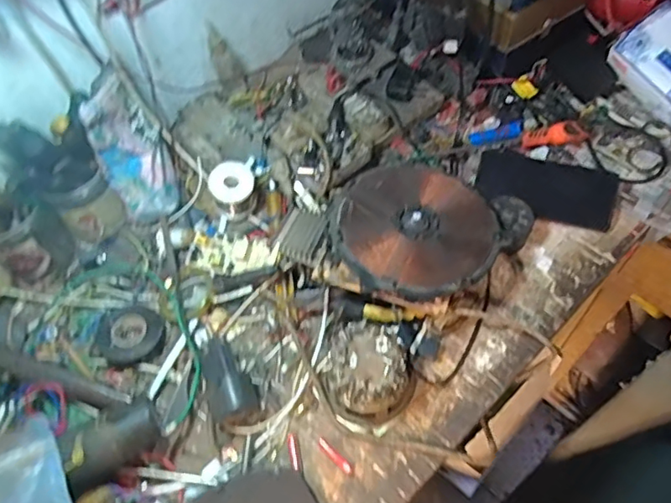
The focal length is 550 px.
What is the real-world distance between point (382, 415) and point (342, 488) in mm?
79

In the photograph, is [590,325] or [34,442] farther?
[590,325]

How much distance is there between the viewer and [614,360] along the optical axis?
122.9 centimetres

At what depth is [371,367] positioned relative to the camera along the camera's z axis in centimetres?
53.9

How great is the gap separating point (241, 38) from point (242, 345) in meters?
0.442

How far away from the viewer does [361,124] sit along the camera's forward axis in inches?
28.29

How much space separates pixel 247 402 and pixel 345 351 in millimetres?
112

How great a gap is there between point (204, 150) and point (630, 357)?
1.057 meters

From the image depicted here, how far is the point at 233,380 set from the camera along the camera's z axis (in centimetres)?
55.2

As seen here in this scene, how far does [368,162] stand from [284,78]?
0.191m

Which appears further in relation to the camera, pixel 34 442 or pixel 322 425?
pixel 322 425

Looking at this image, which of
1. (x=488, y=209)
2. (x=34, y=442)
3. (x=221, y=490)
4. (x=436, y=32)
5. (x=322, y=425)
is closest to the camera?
(x=34, y=442)

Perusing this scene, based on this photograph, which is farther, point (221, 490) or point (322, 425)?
point (322, 425)

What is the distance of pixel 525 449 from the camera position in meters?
1.298

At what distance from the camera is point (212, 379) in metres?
0.547

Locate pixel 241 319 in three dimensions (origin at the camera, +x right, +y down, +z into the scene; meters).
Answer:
(-0.106, 0.078, 0.627)

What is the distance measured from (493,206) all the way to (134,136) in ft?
1.394

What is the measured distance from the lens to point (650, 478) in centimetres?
100.2

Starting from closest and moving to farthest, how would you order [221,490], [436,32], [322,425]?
[221,490] < [322,425] < [436,32]

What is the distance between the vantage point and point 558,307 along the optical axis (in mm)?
613

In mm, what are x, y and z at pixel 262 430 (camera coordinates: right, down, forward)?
(-75, 183, 565)

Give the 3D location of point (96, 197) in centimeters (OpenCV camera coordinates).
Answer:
(-28.8, -6.5, 66.4)

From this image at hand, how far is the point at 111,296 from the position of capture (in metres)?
0.658
